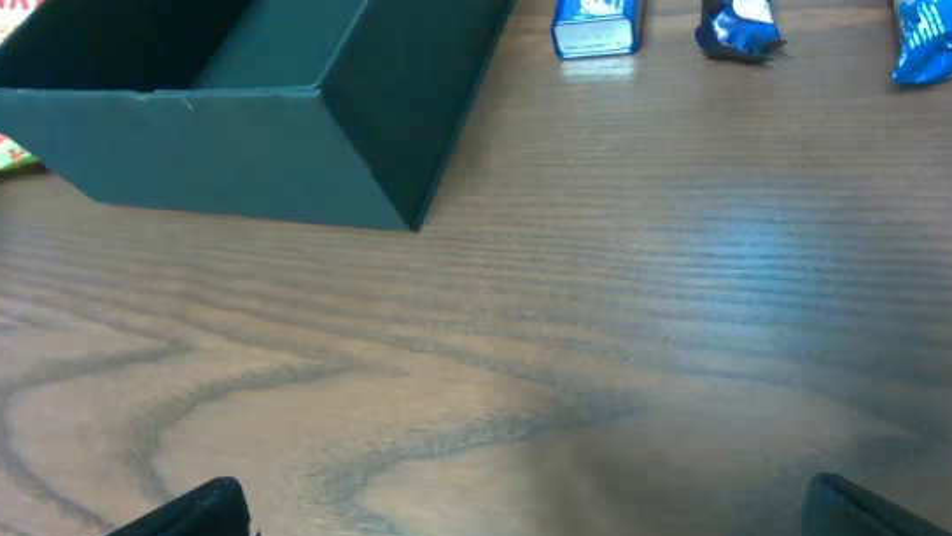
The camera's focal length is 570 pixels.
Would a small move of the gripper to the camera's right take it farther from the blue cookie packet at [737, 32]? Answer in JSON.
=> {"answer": "no"}
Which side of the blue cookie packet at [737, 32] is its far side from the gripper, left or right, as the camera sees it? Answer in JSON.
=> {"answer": "right"}
